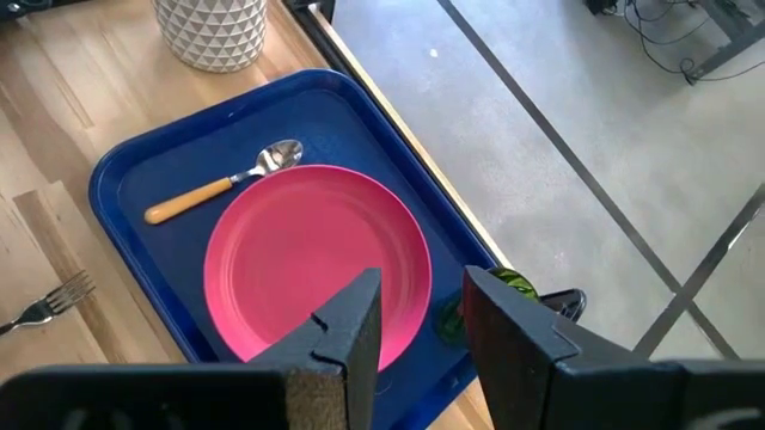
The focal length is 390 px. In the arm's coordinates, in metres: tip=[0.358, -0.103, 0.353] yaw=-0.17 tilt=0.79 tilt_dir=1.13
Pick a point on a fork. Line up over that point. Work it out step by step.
Fork: at (69, 293)
Where the gripper would land: (314, 352)
Offset right in the image ~ -0.248 m
Offset up in the image ~ 0.050 m
Image right, in the arm's axes = (cos(yaw), sin(yaw)) = (cos(-0.17), sin(-0.17)) = (0.986, -0.169)
Image up, in the arm's axes = (-sin(yaw), cos(yaw)) = (0.169, 0.986)
Move = offset right * image right + offset up * image up = -0.248 * (0.986, -0.169) + 0.050 * (0.169, 0.986) = (-0.236, 0.091) m
Target = tip + move = (0.358, -0.103) + (-0.236, 0.091) = (0.122, -0.012) m
Distance to move = sqrt((-0.236)**2 + 0.091**2) = 0.253 m
Lined up already (within 0.02 m)? 0.253 >= 0.02, so no
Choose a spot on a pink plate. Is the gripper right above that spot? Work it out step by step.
Pink plate: at (317, 225)
Where the gripper would land: (314, 352)
Offset right in the image ~ -0.009 m
Offset up in the image ~ 0.148 m
Image right, in the arm's axes = (cos(yaw), sin(yaw)) = (cos(-0.17), sin(-0.17)) = (0.986, -0.169)
Image up, in the arm's axes = (-sin(yaw), cos(yaw)) = (0.169, 0.986)
Move = offset right * image right + offset up * image up = -0.009 * (0.986, -0.169) + 0.148 * (0.169, 0.986) = (0.016, 0.147) m
Target = tip + move = (0.358, -0.103) + (0.016, 0.147) = (0.374, 0.044) m
Distance to move = sqrt(0.016**2 + 0.147**2) = 0.148 m
Lined up (within 0.02 m)? 0.148 >= 0.02, so no
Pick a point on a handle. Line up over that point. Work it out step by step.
Handle: at (160, 213)
Where the gripper would land: (314, 352)
Offset right in the image ~ -0.182 m
Offset up in the image ~ 0.141 m
Image right, in the arm's axes = (cos(yaw), sin(yaw)) = (cos(-0.17), sin(-0.17)) = (0.986, -0.169)
Image up, in the arm's axes = (-sin(yaw), cos(yaw)) = (0.169, 0.986)
Move = offset right * image right + offset up * image up = -0.182 * (0.986, -0.169) + 0.141 * (0.169, 0.986) = (-0.156, 0.170) m
Target = tip + move = (0.358, -0.103) + (-0.156, 0.170) = (0.202, 0.067) m
Distance to move = sqrt((-0.156)**2 + 0.170**2) = 0.231 m
Lined up already (within 0.02 m)? 0.231 >= 0.02, so no
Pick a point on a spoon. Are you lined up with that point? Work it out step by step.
Spoon: at (280, 155)
Where the gripper would land: (314, 352)
Offset right in the image ~ -0.063 m
Offset up in the image ~ 0.229 m
Image right, in the arm's axes = (cos(yaw), sin(yaw)) = (cos(-0.17), sin(-0.17)) = (0.986, -0.169)
Image up, in the arm's axes = (-sin(yaw), cos(yaw)) = (0.169, 0.986)
Move = offset right * image right + offset up * image up = -0.063 * (0.986, -0.169) + 0.229 * (0.169, 0.986) = (-0.023, 0.236) m
Target = tip + move = (0.358, -0.103) + (-0.023, 0.236) = (0.335, 0.133) m
Distance to move = sqrt((-0.023)**2 + 0.236**2) = 0.237 m
Lined up (within 0.02 m)? 0.237 >= 0.02, so no
